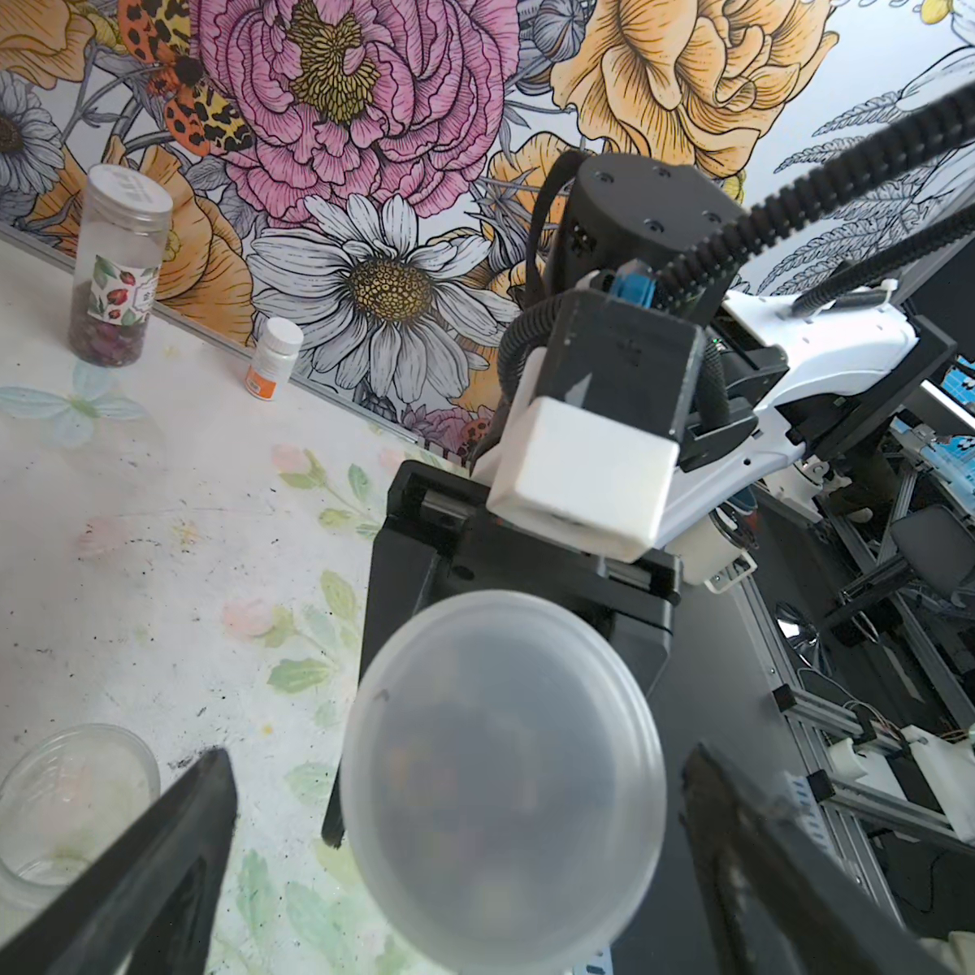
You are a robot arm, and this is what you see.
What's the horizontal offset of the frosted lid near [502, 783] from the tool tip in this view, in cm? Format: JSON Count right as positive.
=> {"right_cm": 0.6}
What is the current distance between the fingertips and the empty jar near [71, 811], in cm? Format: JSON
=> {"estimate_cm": 18.6}
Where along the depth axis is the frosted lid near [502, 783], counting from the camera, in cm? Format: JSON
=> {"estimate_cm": 9.2}
